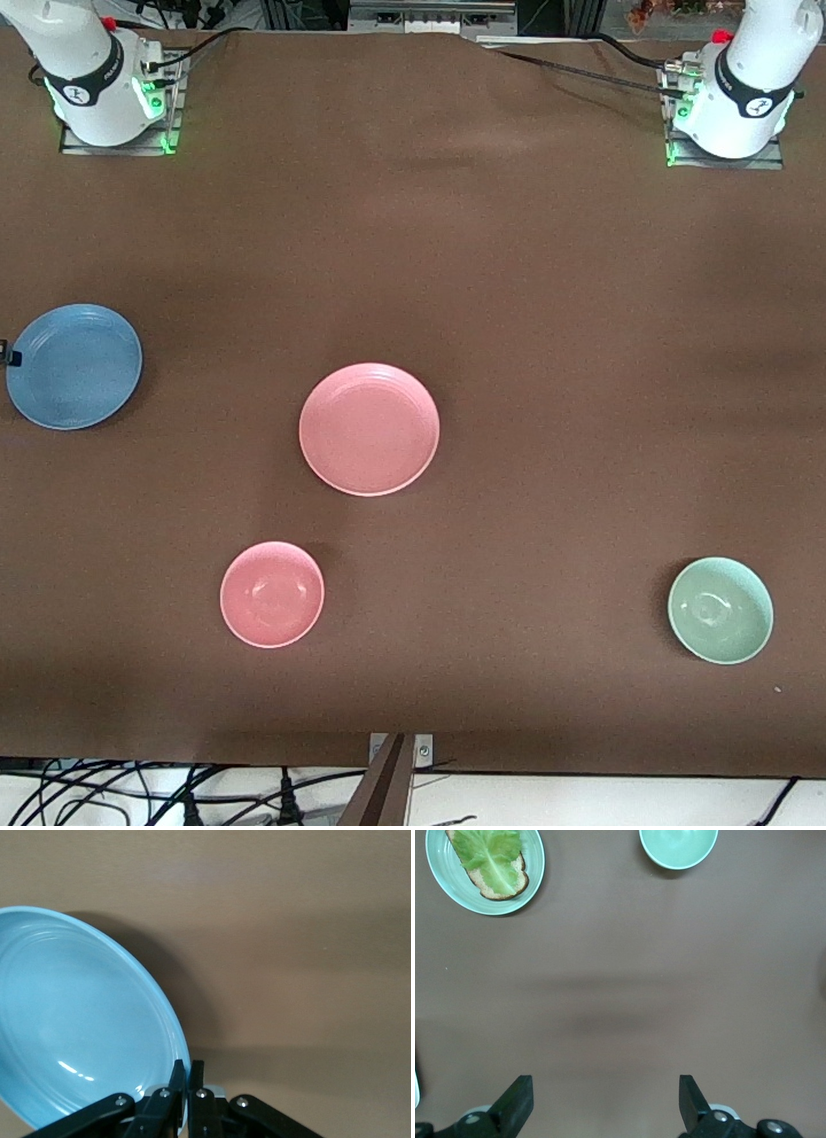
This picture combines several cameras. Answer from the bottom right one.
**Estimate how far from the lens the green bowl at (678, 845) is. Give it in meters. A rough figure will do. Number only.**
0.45

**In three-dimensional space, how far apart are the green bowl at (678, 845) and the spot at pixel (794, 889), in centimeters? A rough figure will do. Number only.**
25

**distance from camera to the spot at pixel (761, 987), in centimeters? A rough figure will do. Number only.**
54

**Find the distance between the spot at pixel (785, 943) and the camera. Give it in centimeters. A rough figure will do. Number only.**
52

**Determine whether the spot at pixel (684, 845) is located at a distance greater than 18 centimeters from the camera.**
yes

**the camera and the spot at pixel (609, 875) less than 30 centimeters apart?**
no

